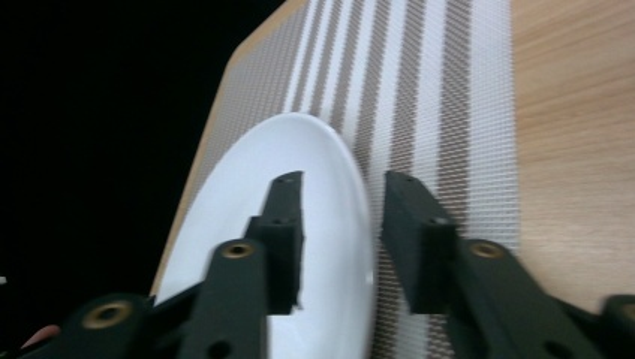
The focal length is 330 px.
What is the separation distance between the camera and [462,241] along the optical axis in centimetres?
7.2

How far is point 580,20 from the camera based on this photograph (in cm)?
9.8

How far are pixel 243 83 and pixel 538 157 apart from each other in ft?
0.927

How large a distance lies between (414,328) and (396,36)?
0.135m

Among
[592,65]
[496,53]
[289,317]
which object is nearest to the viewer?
[592,65]

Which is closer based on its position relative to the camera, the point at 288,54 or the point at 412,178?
the point at 412,178

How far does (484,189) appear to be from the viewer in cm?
10.2

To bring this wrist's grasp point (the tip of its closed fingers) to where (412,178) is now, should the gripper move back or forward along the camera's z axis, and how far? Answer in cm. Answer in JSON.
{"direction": "back", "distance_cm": 1.9}

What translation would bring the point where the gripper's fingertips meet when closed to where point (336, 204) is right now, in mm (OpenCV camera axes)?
(0, 5, 38)

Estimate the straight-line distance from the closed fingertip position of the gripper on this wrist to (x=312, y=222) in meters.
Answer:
0.051

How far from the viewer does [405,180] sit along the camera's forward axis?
0.091 meters

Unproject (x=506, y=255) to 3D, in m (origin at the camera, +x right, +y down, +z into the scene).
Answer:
(0.039, 0.016, 0.067)

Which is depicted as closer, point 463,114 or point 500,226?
point 500,226

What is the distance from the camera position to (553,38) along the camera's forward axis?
10.3 centimetres

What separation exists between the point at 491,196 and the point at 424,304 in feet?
0.144

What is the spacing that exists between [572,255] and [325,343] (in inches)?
3.49

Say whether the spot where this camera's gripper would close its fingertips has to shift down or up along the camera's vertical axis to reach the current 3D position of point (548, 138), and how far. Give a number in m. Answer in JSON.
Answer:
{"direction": "up", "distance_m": 0.018}

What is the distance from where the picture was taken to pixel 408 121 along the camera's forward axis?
13.6 cm

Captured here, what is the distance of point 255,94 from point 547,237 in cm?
24.8

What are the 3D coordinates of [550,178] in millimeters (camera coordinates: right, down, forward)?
(64, 0, 89)

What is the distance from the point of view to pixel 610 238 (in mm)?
75

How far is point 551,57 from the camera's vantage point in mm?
101

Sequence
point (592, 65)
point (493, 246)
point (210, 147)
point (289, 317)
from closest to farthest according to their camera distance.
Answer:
point (493, 246)
point (592, 65)
point (289, 317)
point (210, 147)

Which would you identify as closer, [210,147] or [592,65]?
[592,65]

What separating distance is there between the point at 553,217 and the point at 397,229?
4.2cm

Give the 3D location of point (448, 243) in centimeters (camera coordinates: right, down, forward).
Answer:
(2.8, 1.4, 7.0)

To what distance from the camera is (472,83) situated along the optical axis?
0.119m
